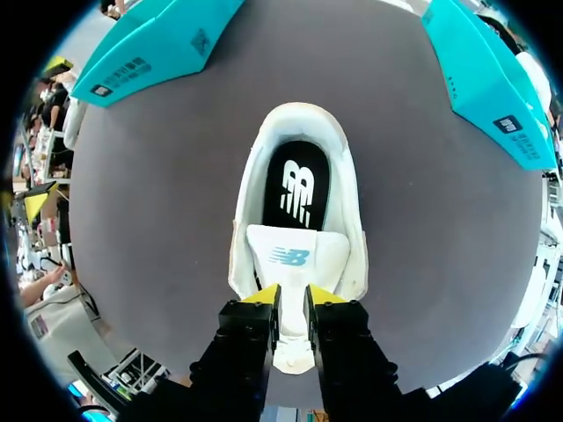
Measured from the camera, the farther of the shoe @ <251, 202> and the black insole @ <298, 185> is the black insole.
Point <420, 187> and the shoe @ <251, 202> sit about 20.9 centimetres from each other.
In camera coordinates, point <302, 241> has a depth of 11.0 centimetres.
